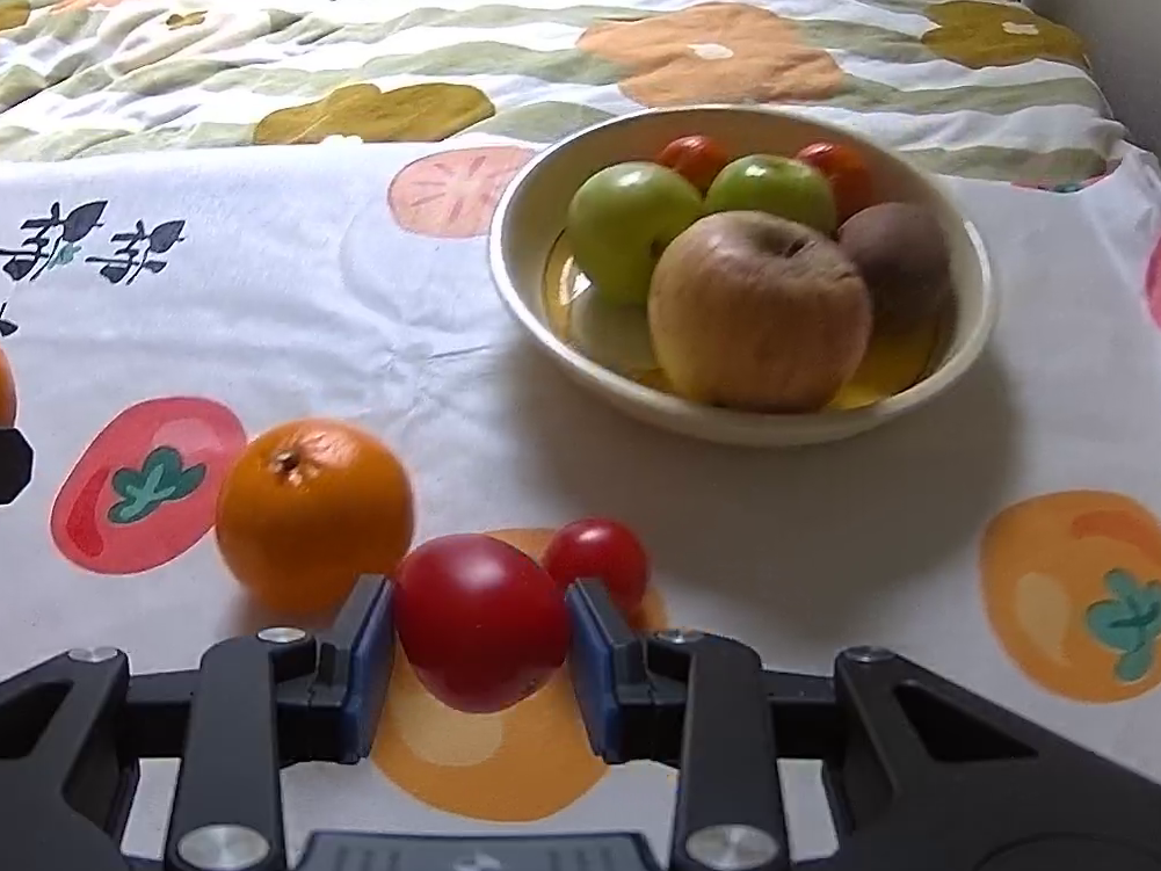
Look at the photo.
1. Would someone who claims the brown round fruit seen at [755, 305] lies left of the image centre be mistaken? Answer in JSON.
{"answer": "yes"}
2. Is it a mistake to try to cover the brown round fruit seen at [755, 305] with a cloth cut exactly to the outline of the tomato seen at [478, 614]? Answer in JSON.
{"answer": "yes"}
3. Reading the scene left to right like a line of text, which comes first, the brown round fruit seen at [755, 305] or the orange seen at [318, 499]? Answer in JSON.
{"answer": "the orange"}
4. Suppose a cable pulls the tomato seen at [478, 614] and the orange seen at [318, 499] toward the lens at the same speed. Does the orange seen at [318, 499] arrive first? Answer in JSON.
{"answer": "no"}
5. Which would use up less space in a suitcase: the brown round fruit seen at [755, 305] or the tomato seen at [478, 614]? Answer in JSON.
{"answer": "the tomato"}
